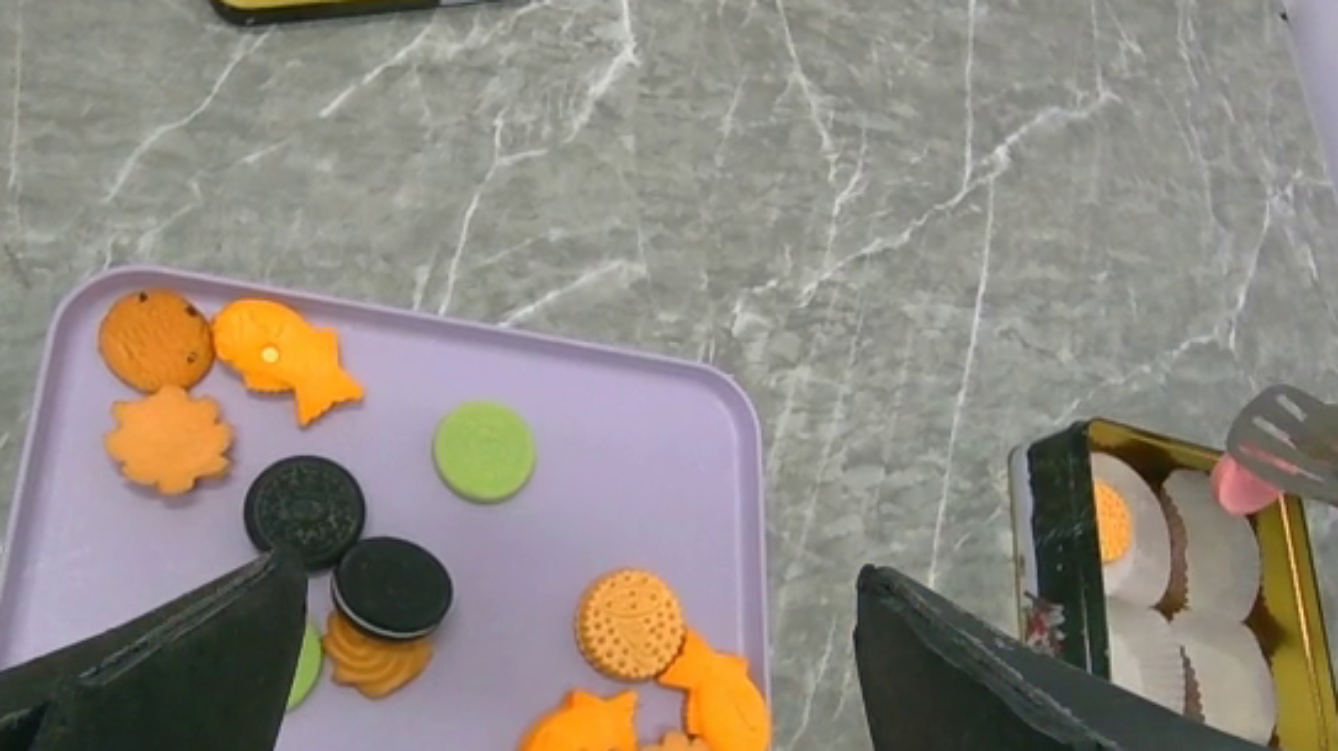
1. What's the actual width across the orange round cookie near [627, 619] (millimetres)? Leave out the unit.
48
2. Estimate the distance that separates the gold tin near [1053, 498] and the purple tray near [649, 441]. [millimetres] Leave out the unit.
228
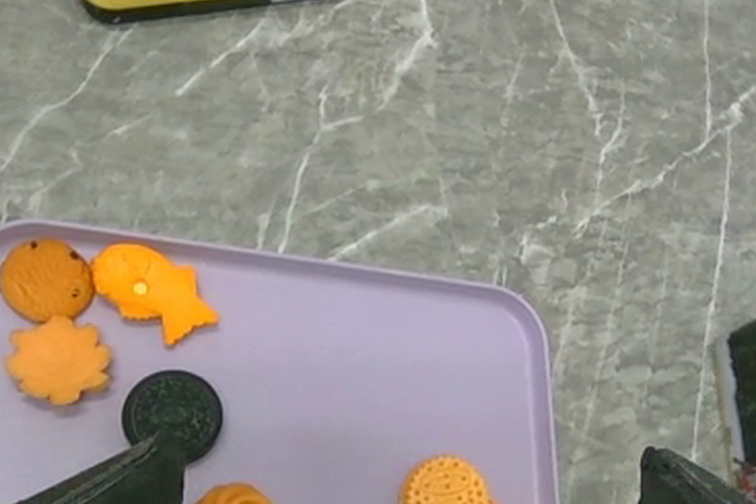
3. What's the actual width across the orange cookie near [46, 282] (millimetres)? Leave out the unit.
43
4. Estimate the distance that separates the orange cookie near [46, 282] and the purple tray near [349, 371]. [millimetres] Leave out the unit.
154
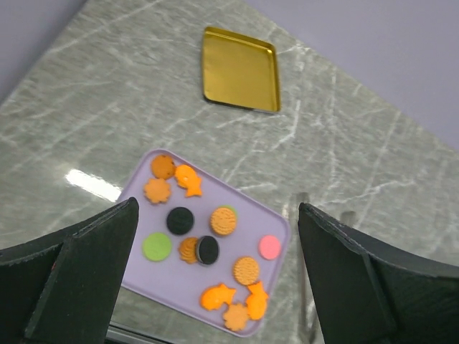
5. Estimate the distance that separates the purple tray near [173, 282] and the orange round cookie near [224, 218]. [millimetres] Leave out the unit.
132
